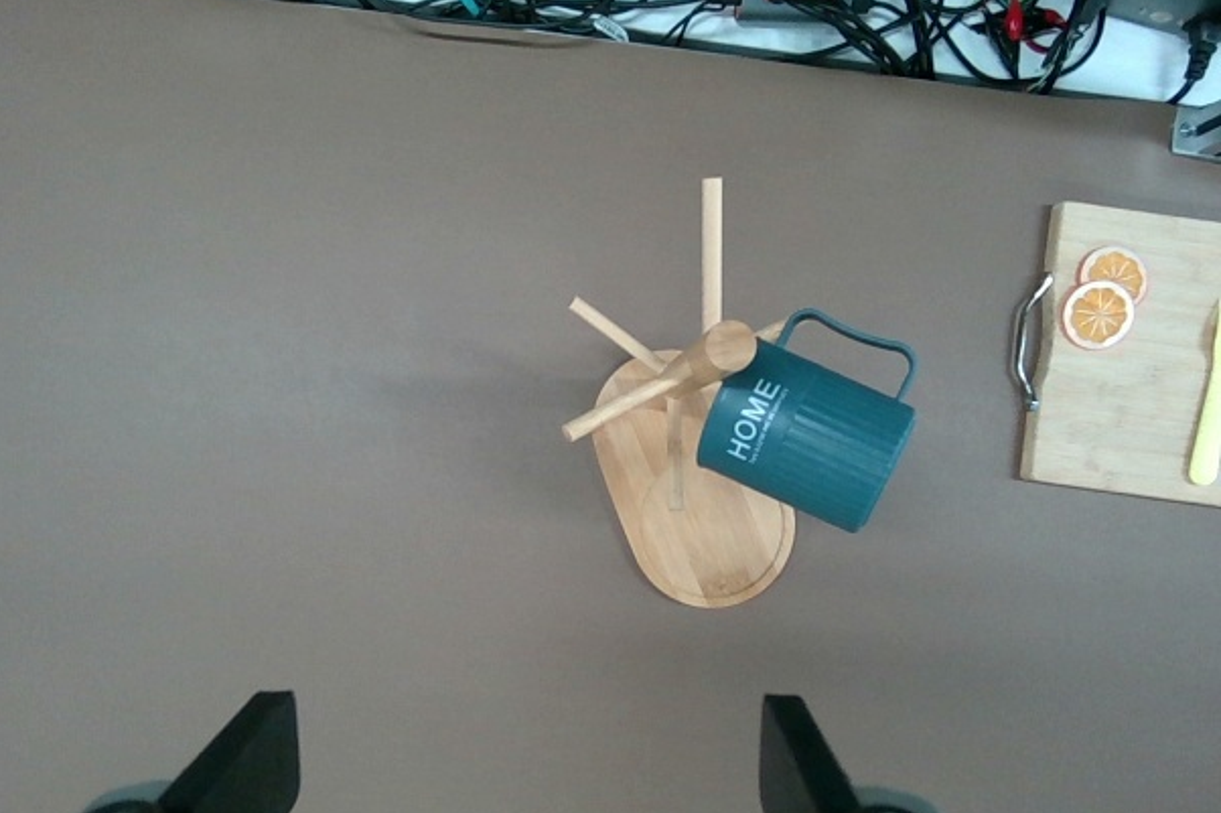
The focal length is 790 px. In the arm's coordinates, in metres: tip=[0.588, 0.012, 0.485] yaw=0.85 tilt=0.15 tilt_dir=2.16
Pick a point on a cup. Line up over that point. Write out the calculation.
Cup: at (796, 430)
Going straight down, the gripper lands at: (545, 553)
Error right in the image ≈ 0.133 m
Error up in the image ≈ 0.079 m
Image right, in the arm's axes = (cos(yaw), sin(yaw)) = (cos(0.85), sin(0.85)) = (0.660, 0.751)
Image up, in the arm's axes = (-sin(yaw), cos(yaw)) = (-0.751, 0.660)
Move = error right · image right + error up · image up = 0.133 · (0.660, 0.751) + 0.079 · (-0.751, 0.660) = (0.028, 0.152) m
New position = tip + move = (0.588, 0.012) + (0.028, 0.152) = (0.616, 0.164) m
Length of the move = √(0.028² + 0.152²) = 0.155 m
Lined up to begin with (within 0.02 m)? 0.155 ≥ 0.02, so no
